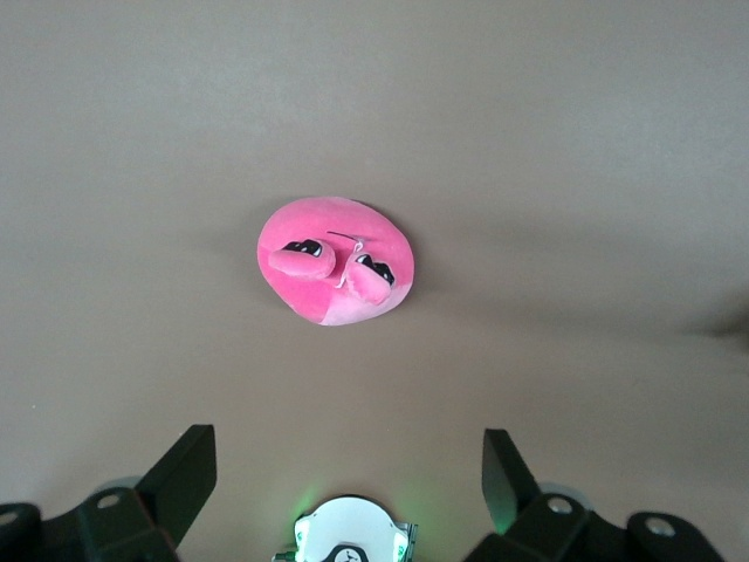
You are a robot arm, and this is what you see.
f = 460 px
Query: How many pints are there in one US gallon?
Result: There are eight pints in one US gallon.
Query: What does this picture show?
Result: A soft pink plush item lies on a plain greyish surface, with black gripper fingers reaching in from the bottom of the view.
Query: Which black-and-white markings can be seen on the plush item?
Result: Cartoon-like eye shapes
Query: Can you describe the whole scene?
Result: A rounded pink plush item rests alone on a smooth, plain grey-beige surface. Two black gripper fingers come in from the lower corners, with a white, rounded device glowing green between them. Soft shadows fall across the surface, and a darker patch shows at the right edge.
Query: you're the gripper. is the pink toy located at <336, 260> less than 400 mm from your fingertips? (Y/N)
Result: Y.
